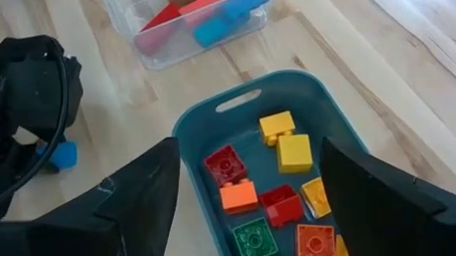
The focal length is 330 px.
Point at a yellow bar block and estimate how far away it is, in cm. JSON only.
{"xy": [313, 194], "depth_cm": 30.8}
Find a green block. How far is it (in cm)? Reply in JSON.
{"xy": [253, 235], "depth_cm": 29.7}
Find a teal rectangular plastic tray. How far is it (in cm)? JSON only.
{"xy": [211, 129], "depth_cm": 32.4}
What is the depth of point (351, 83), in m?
0.39
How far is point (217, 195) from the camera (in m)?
0.32
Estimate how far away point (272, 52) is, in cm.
41.2
